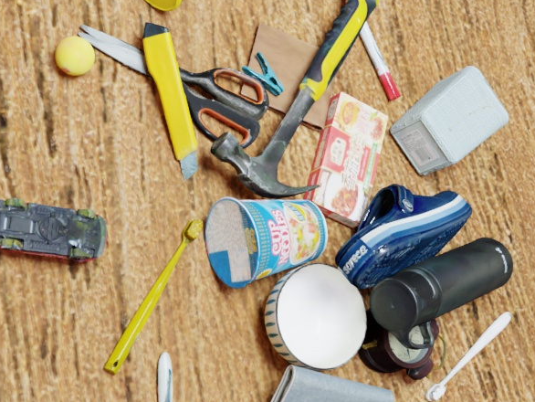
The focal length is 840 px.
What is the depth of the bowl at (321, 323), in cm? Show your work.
Opposite edges: (316, 263), (316, 369)
Actual size across the line of sight ≈ 11.8 cm
Size in the image = 369 − 263 = 106 px
Distance from the camera = focal length × actual size ÷ size in the image = 840 × 11.8 ÷ 106 = 93.5 cm
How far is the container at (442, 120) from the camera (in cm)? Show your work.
Opposite edges: (404, 154), (493, 90)
Actual size across the line of sight ≈ 14.0 cm
Size in the image = √((493 − 404)² + (154 − 90)²) = 110 px
Distance from the camera = focal length × actual size ÷ size in the image = 840 × 14.0 ÷ 110 = 106.9 cm
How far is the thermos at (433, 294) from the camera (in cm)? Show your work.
Opposite edges: (375, 321), (508, 250)
Actual size across the line of sight ≈ 17.7 cm
Size in the image = √((508 − 375)² + (321 − 250)²) = 151 px
Distance from the camera = focal length × actual size ÷ size in the image = 840 × 17.7 ÷ 151 = 98.5 cm
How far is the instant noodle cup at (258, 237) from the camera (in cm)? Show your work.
Opposite edges: (205, 242), (326, 242)
Actual size across the line of sight ≈ 13.3 cm
Size in the image = 326 − 205 = 121 px
Distance from the camera = focal length × actual size ÷ size in the image = 840 × 13.3 ÷ 121 = 92.3 cm
